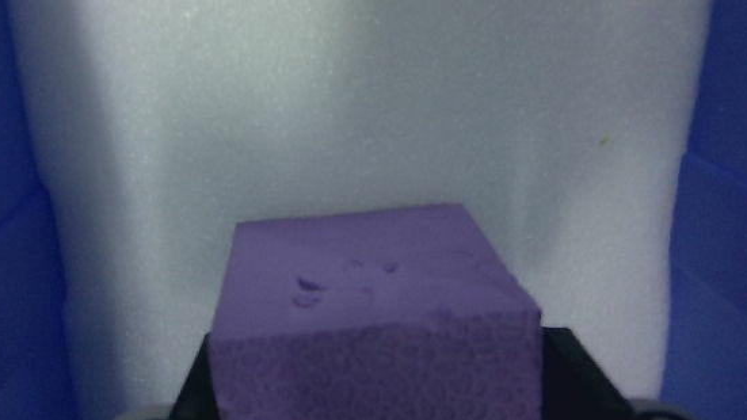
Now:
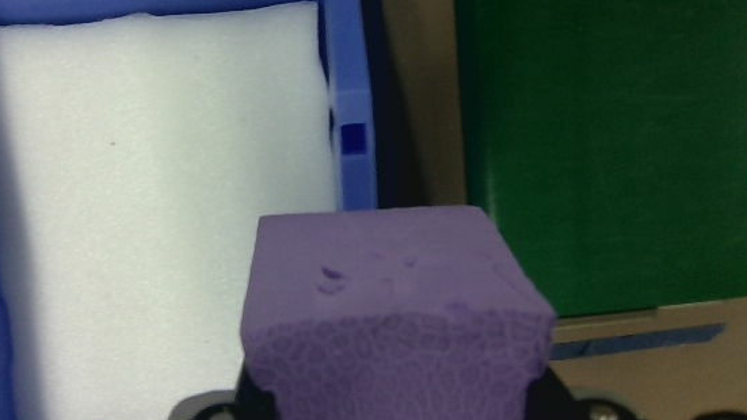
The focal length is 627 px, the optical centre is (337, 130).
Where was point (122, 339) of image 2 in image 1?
hidden
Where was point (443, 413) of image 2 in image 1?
moved
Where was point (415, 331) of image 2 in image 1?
moved
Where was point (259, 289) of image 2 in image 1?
moved
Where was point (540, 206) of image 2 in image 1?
out of view
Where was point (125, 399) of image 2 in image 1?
hidden
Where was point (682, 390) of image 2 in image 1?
out of view
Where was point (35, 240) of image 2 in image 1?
[108, 67]
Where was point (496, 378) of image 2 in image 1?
on the gripper
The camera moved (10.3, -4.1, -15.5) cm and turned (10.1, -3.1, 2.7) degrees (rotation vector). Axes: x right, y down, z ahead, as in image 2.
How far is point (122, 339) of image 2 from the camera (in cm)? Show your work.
In image 1: hidden, so can't triangulate
Depth by eye ≈ 32.2 cm
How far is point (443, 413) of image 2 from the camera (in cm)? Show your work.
In image 1: it moved, so can't triangulate
Depth by eye ≈ 12.4 cm
